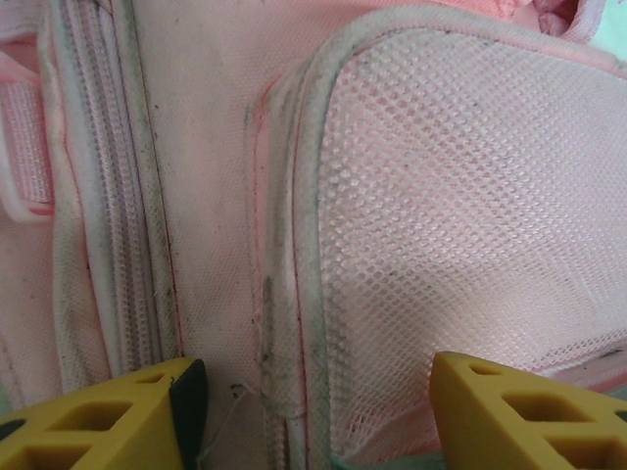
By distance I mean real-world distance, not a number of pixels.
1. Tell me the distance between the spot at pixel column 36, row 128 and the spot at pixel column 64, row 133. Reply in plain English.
The spot at pixel column 36, row 128 and the spot at pixel column 64, row 133 sit about 1.0 cm from each other.
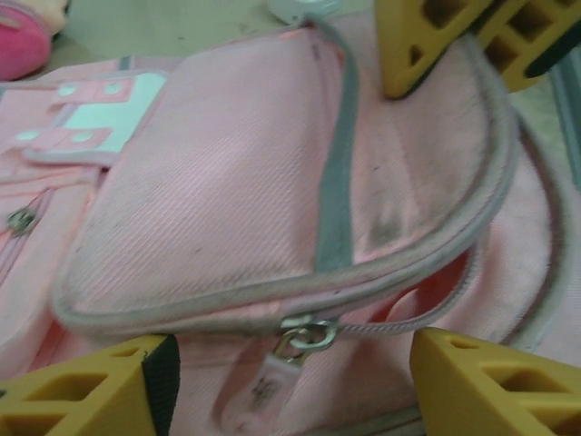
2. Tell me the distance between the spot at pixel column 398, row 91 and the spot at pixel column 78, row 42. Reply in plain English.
The spot at pixel column 398, row 91 and the spot at pixel column 78, row 42 sit about 52.9 cm from each other.
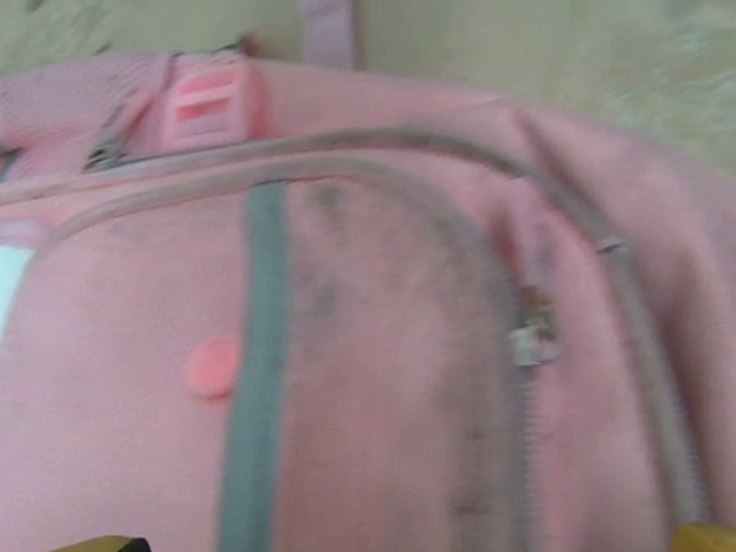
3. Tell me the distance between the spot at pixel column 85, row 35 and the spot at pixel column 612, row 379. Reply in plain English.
The spot at pixel column 85, row 35 and the spot at pixel column 612, row 379 sit about 33.1 cm from each other.
